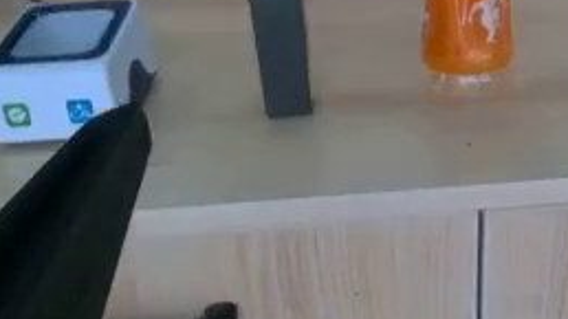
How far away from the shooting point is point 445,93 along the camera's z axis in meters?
0.519

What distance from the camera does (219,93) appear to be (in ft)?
1.872

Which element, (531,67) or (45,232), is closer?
(45,232)

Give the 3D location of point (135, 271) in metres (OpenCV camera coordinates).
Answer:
(-0.091, 0.071, 0.470)

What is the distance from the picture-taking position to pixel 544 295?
455mm

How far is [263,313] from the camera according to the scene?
0.483 m

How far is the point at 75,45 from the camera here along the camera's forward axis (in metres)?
0.525

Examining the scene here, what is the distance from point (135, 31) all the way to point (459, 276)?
301 millimetres

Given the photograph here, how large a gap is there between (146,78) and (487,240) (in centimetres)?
29.3

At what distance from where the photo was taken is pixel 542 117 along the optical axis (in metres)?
0.473

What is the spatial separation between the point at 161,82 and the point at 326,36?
0.484ft

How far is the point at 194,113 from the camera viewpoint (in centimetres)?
54.8

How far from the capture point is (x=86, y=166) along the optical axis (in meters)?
0.104

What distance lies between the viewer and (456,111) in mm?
498

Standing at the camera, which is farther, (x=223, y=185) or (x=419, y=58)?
(x=419, y=58)

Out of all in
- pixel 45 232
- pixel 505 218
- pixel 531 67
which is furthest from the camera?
pixel 531 67

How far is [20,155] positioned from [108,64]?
0.094m

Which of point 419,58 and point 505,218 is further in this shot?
point 419,58

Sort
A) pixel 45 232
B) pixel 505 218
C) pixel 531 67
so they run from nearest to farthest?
pixel 45 232 → pixel 505 218 → pixel 531 67

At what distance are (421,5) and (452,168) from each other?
0.279 meters

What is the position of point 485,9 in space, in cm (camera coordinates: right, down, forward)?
(13.6, -10.1, 47.1)

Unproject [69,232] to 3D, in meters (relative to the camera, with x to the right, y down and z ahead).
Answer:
(-0.026, 0.009, 0.093)

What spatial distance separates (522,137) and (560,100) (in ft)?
0.197
